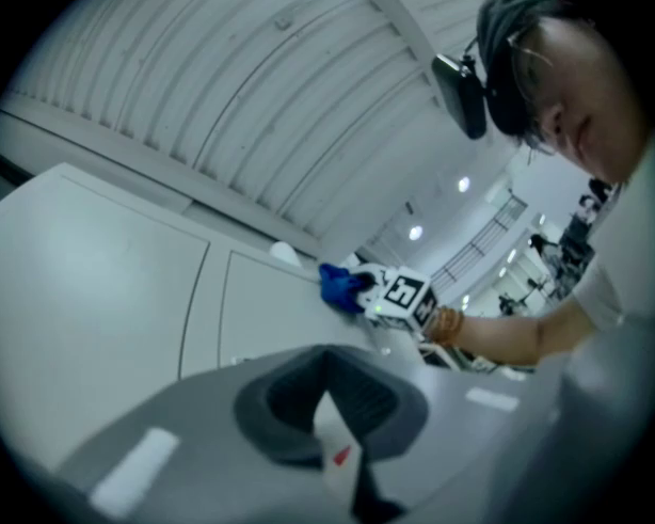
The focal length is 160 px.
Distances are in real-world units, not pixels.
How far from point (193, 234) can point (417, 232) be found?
711.9 cm

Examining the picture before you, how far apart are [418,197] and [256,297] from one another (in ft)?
20.336

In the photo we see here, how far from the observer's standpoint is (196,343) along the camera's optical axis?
10.6 cm

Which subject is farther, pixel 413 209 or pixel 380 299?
pixel 413 209

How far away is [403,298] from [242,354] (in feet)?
0.692

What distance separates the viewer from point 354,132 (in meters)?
1.051

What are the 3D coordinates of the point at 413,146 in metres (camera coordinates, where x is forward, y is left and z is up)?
(1.102, -0.724, 0.974)

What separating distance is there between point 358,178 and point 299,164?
53.7cm

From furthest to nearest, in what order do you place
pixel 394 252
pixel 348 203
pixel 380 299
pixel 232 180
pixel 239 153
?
1. pixel 394 252
2. pixel 348 203
3. pixel 232 180
4. pixel 239 153
5. pixel 380 299

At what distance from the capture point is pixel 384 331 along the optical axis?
392 mm

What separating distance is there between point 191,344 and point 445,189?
7.071m

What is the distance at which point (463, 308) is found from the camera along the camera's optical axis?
5.706 meters

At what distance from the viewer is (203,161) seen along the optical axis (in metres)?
0.845

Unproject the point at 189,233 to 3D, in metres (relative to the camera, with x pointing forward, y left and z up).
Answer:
(0.173, 0.183, 0.039)

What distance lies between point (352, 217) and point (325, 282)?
122.7 centimetres

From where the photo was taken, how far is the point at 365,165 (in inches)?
49.62

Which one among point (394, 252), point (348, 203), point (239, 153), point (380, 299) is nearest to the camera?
point (380, 299)

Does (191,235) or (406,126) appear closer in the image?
(191,235)

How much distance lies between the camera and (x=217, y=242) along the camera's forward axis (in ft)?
0.660

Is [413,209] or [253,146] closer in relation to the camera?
[253,146]

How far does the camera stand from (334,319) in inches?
10.85

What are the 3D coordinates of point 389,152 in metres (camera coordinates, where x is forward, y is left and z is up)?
(1.187, -0.538, 0.948)

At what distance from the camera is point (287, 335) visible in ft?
0.602
